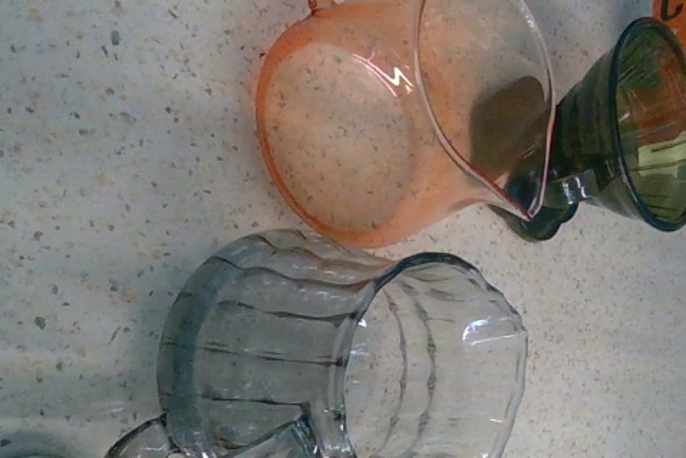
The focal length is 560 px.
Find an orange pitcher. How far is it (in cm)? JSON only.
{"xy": [379, 128], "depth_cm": 27.6}
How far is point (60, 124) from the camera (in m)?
0.189
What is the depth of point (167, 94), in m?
0.212
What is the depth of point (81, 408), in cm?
19.2
